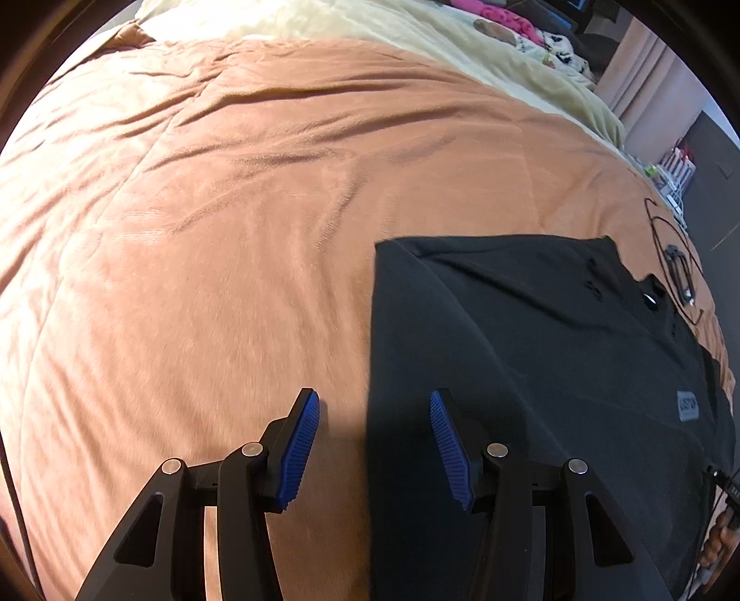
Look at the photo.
The surface at (x=490, y=163) is at a depth of 22.3 centimeters.
The surface at (x=445, y=83) is at a depth of 26.6 centimeters.
The surface at (x=349, y=347) is at a depth of 14.0 centimeters.
